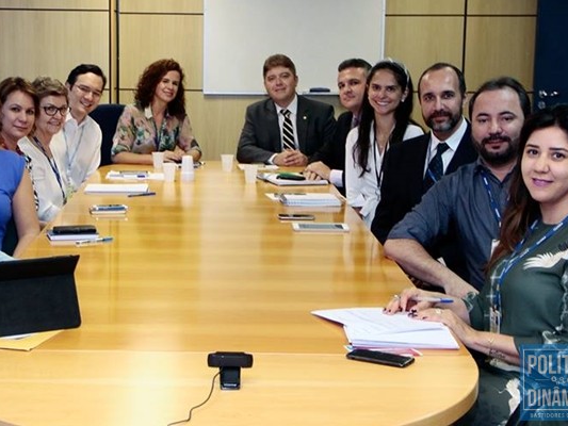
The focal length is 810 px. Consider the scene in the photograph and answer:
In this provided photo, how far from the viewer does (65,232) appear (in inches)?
111

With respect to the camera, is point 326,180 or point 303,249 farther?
point 326,180

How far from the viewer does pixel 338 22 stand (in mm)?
7080

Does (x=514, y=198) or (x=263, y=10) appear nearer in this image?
(x=514, y=198)

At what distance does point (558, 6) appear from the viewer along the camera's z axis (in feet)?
21.8

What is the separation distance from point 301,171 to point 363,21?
2.38m

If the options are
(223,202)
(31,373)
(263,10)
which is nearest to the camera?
(31,373)

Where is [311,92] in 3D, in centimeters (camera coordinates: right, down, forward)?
(24, -106, 714)

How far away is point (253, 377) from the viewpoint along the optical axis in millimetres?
1560

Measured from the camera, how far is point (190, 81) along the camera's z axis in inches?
282

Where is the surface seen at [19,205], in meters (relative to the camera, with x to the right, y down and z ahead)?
(-1.12, -0.03, 3.42)

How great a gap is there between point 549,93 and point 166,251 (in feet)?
16.2

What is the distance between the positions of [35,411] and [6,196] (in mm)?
2156

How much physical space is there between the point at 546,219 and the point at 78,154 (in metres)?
3.84

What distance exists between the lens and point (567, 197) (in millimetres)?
2123

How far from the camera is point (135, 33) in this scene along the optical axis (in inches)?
280

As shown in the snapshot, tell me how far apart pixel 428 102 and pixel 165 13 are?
3938mm

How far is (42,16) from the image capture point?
23.2ft

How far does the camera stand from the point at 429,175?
11.6 ft

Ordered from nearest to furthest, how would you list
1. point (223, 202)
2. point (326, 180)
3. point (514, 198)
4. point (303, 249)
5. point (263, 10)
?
point (514, 198) < point (303, 249) < point (223, 202) < point (326, 180) < point (263, 10)

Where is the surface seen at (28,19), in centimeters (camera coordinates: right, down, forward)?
(-223, -168, 704)

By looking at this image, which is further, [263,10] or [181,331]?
[263,10]

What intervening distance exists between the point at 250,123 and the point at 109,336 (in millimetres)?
4407
